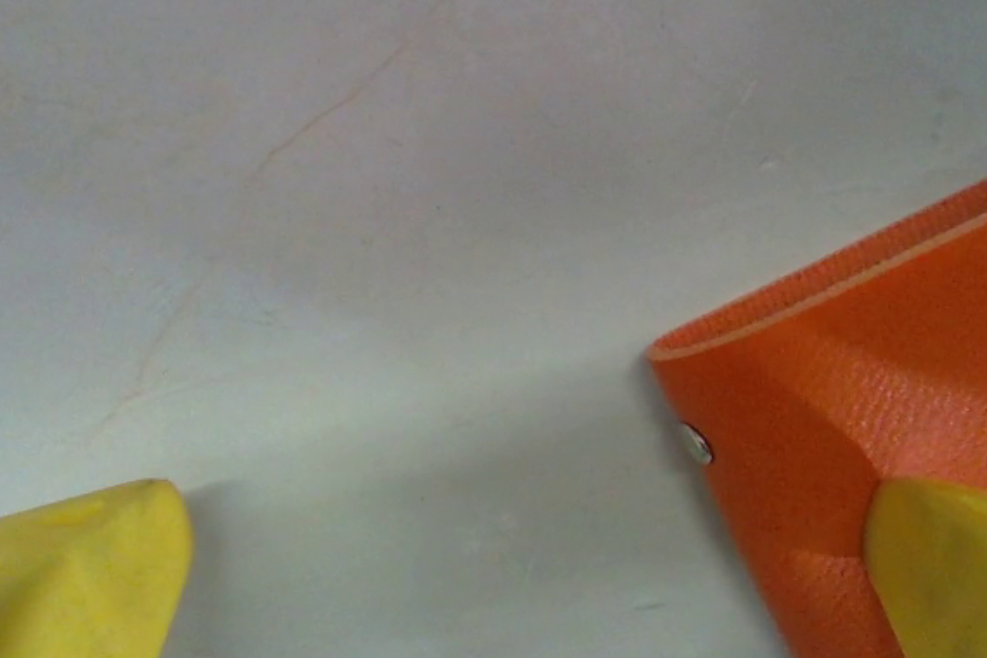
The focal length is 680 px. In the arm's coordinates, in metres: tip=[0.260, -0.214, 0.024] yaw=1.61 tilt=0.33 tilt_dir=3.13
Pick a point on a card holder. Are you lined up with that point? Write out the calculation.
Card holder: at (896, 400)
Where the gripper would land: (525, 485)
Error right in the image ≈ 0.048 m
Error up in the image ≈ 0.016 m
Image right, in the arm's axes = (cos(yaw), sin(yaw)) = (cos(1.61), sin(1.61)) = (-0.039, 0.999)
Image up, in the arm's axes = (-sin(yaw), cos(yaw)) = (-0.999, -0.039)
Move = error right × image right + error up × image up = 0.048 × (-0.039, 0.999) + 0.016 × (-0.999, -0.039) = (-0.018, 0.047) m
New position = tip + move = (0.260, -0.214) + (-0.018, 0.047) = (0.242, -0.167) m
Distance to move = √((-0.018)² + 0.047²) = 0.050 m
Lined up (within 0.02 m)? 0.050 ≥ 0.02, so no
